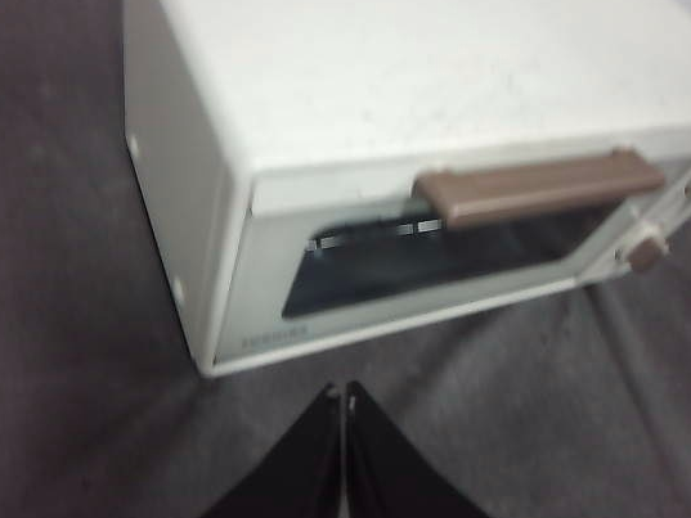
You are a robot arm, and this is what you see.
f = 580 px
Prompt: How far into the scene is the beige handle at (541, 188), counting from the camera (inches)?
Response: approx. 10.4 inches

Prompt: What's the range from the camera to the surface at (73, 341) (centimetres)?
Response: approx. 36.7 centimetres

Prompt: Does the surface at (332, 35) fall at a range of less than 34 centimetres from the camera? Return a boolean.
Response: true

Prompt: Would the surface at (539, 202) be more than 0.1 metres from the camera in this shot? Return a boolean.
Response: true

